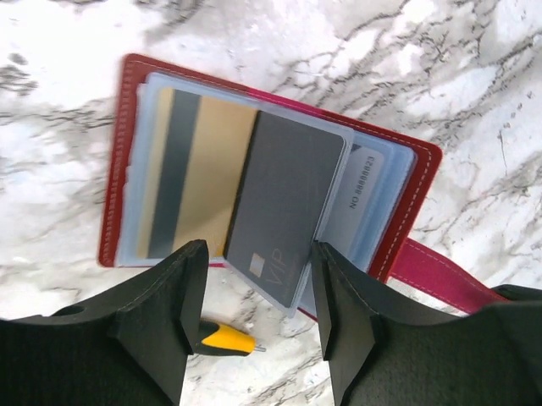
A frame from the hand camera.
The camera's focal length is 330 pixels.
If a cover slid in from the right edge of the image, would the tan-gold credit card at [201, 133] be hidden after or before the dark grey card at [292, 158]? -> after
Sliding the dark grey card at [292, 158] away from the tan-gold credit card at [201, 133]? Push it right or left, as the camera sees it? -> right
